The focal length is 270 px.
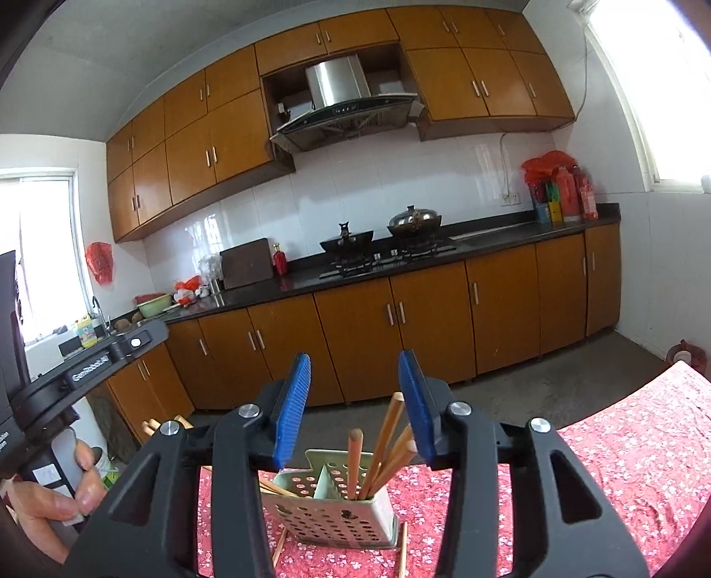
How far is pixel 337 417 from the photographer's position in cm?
146.6

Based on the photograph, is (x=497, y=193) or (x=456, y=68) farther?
(x=497, y=193)

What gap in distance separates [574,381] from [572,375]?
0.201ft

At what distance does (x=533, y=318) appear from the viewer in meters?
1.290

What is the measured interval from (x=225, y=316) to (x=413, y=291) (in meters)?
1.037

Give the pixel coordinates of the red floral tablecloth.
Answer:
(622, 445)

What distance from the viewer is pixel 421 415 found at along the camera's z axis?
82 millimetres

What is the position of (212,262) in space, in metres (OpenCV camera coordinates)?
(-1.086, -0.198, 1.883)

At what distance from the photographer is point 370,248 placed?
1.670m

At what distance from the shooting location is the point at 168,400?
4.677 feet

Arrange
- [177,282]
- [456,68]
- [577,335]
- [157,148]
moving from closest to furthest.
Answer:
[456,68] → [577,335] → [157,148] → [177,282]

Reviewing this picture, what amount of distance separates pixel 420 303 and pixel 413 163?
100.4 cm

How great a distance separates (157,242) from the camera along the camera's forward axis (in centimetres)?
203.1

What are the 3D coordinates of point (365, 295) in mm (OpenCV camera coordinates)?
(51, 31, 1343)

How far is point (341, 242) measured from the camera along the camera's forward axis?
1.442 m

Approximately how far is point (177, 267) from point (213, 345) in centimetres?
104.9

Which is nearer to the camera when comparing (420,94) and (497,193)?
(420,94)

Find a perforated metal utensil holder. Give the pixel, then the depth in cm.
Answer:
(338, 516), 20.1 cm

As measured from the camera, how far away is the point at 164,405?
1.370 meters
